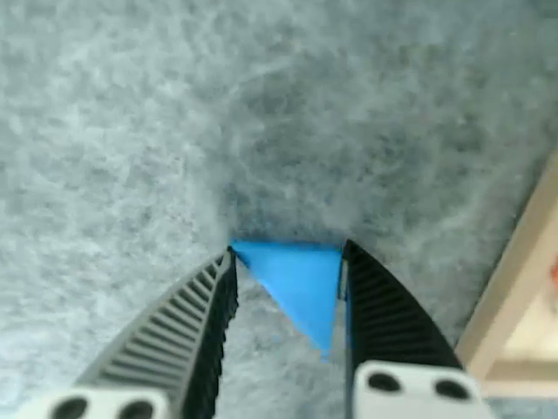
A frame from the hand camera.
Depth reading at the light blue triangle located at (296, 284)? I need it in cm. No need to be exact.
12 cm.
Depth reading at the point at (213, 168)? I need it in cm. No need to be exact.
11 cm.
Depth reading at the point at (71, 164)? I need it in cm. No need to be exact.
10 cm.
Depth reading at the point at (144, 295)? I need it in cm. No need to be exact.
13 cm.
Depth reading at the point at (189, 137)? I need it in cm. No need to be exact.
10 cm.
Depth reading at the point at (483, 352)? I need it in cm. No need to be exact.
14 cm.
The point at (388, 346) or the point at (319, 335): which one is farther away from the camera?
The point at (319, 335).
